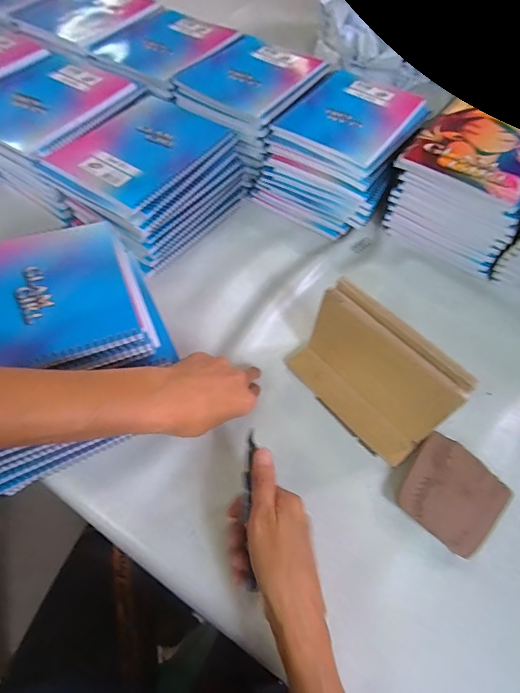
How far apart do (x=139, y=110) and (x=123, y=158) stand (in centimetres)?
10.9

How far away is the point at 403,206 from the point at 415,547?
0.43 meters

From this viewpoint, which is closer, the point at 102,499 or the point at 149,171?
the point at 102,499

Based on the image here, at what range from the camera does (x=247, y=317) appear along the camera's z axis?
484mm

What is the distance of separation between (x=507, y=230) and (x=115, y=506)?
1.773ft

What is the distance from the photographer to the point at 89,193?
0.45 metres

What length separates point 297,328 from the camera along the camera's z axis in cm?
48.3

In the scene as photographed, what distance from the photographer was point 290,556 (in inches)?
10.63

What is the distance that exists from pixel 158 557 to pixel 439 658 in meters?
0.25

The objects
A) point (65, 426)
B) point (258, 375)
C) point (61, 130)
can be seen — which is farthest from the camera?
point (61, 130)

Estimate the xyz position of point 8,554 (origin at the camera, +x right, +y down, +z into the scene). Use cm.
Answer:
(-72.7, 60.3, 111.5)

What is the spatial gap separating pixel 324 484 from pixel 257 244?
0.34 metres

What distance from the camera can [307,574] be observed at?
267mm

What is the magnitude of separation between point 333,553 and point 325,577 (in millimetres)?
21

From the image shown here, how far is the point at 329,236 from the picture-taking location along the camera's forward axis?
0.56m

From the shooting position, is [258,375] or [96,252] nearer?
[96,252]

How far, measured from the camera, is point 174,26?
0.66m

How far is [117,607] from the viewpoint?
46.5 cm

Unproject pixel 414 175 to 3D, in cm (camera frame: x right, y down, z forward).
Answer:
(20.1, -22.4, 50.2)

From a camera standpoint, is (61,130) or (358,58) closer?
(61,130)

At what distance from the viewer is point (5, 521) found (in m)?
1.14

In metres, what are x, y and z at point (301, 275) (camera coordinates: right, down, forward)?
(0.057, -0.097, 0.527)

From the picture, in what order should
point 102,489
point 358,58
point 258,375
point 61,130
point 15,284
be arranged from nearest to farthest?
point 15,284
point 102,489
point 258,375
point 61,130
point 358,58
